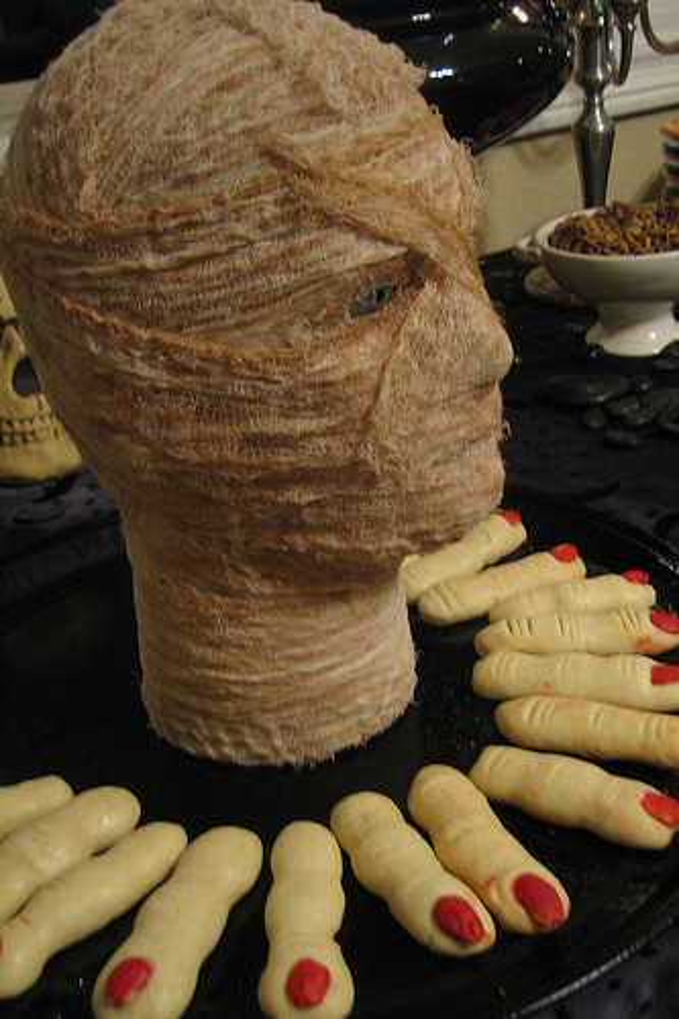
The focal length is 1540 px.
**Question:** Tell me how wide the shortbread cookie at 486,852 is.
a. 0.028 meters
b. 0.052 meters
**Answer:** a. 0.028 meters

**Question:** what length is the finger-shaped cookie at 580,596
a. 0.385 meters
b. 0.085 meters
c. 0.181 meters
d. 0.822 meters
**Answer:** b. 0.085 meters

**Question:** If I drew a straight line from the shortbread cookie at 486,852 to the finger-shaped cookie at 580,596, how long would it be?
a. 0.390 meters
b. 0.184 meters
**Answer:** b. 0.184 meters

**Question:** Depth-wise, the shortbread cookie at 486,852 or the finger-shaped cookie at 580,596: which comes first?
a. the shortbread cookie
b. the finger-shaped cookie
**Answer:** a. the shortbread cookie

